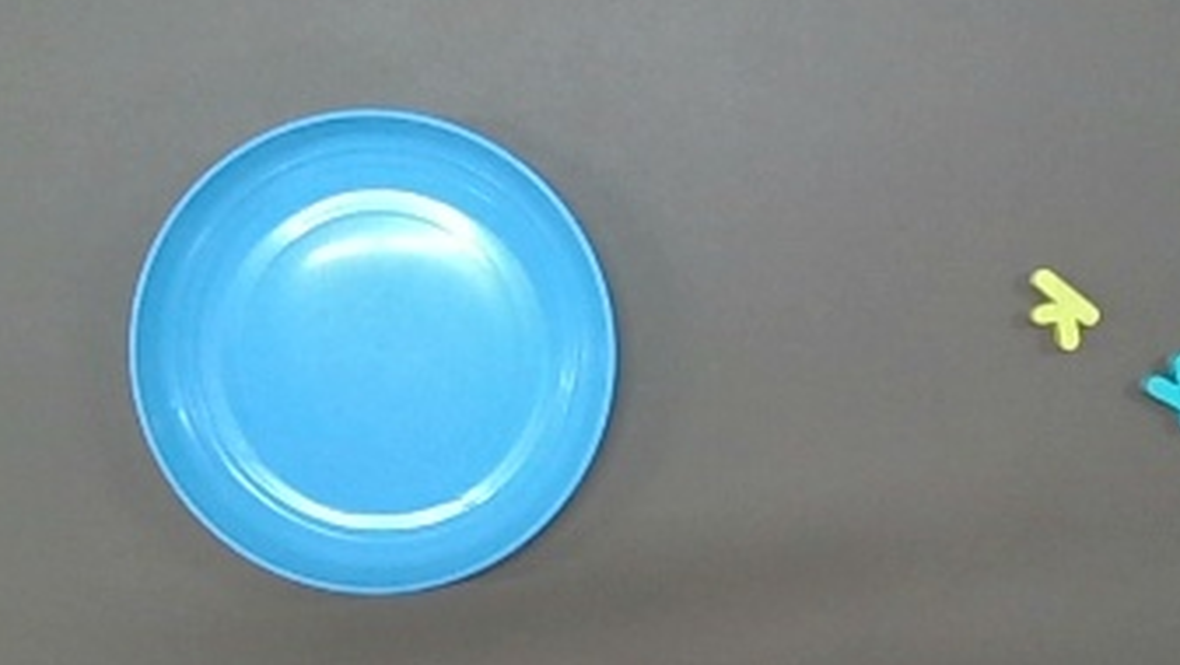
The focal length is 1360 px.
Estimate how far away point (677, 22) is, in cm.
56.7
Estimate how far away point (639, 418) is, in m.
0.580
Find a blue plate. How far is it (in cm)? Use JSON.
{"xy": [376, 309], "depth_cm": 56.7}
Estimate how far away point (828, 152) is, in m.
0.572
